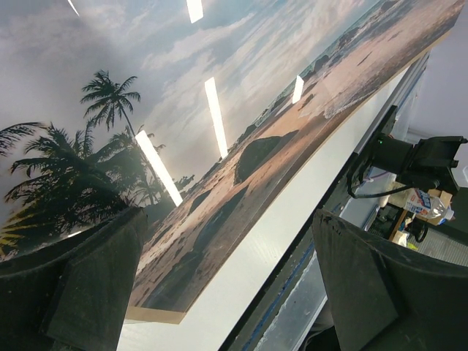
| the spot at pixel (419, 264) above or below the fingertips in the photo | below |
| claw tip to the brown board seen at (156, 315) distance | 12.7 cm |
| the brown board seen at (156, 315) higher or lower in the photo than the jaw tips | lower |
